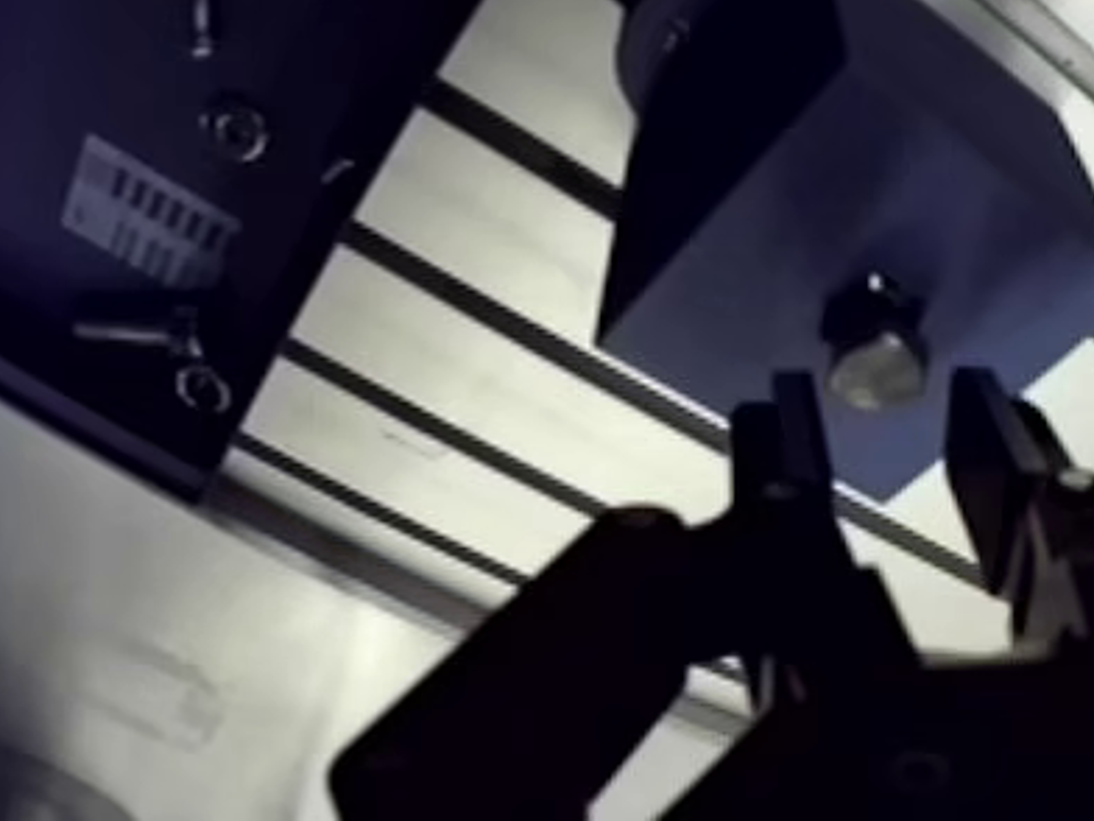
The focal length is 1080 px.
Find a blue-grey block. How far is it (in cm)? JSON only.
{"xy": [847, 154], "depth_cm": 17.5}
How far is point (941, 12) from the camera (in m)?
0.229
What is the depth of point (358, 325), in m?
0.294
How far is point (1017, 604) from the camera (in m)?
0.144
